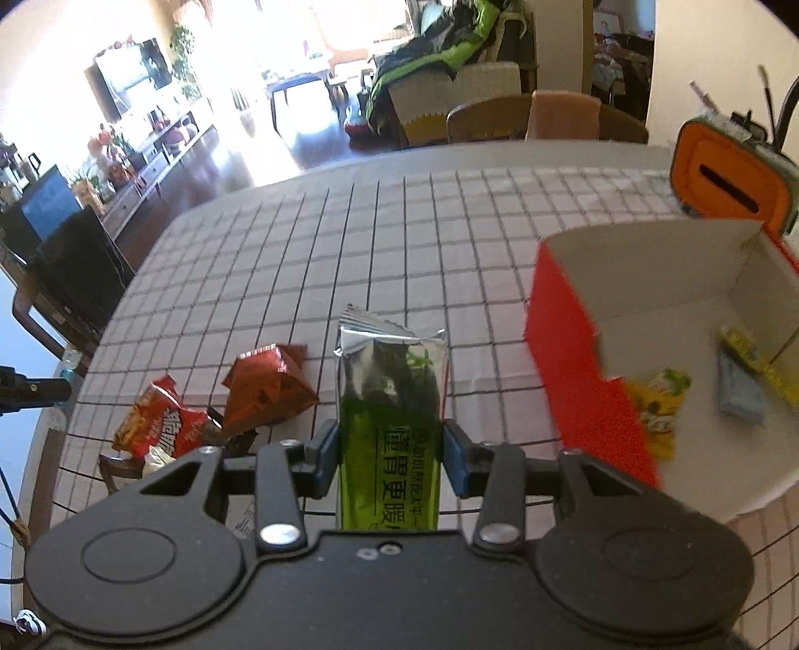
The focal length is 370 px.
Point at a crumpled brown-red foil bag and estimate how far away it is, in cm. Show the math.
Location: (267, 383)
Endpoints: (251, 351), (273, 425)
Span in pixels = √((273 - 251)² + (425 - 351)²) = 77 px
Actual span ≈ 6.0 cm
Distance = focal length × actual span / span in pixels = 370 × 6.0 / 77 = 28.8 cm
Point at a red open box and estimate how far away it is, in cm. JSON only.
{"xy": [575, 380], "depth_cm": 22.0}
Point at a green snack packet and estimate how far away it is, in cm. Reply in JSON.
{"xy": [391, 430], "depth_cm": 11.8}
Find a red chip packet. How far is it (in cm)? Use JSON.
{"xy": [160, 425], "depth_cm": 28.9}
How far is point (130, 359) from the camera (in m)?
0.389
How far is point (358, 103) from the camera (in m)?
2.514
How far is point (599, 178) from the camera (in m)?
0.454
